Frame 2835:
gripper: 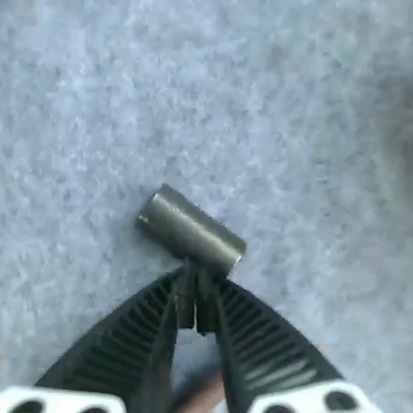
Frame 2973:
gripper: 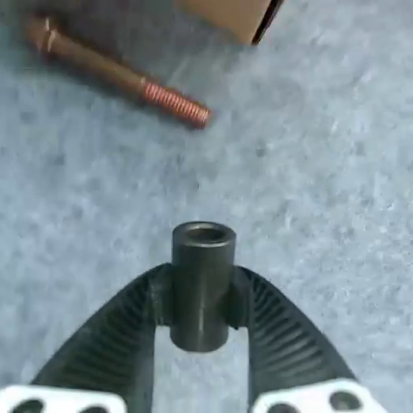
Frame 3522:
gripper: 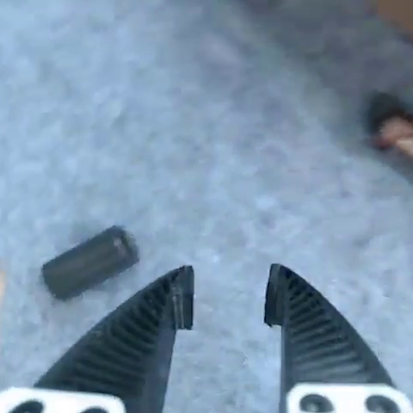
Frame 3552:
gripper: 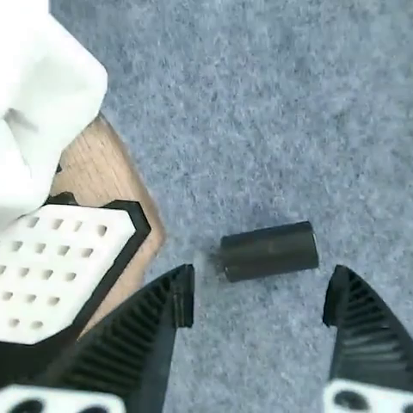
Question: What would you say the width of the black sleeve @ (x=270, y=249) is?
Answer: That'd be about 17 millimeters.

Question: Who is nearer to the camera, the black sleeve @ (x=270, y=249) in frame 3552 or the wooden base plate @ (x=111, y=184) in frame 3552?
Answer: Going with the black sleeve.

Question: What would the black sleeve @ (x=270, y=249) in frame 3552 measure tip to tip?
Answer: Best guess, 34 millimeters.

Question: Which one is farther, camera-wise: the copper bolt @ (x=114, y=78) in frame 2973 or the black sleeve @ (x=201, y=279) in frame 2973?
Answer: I'd go with the copper bolt.

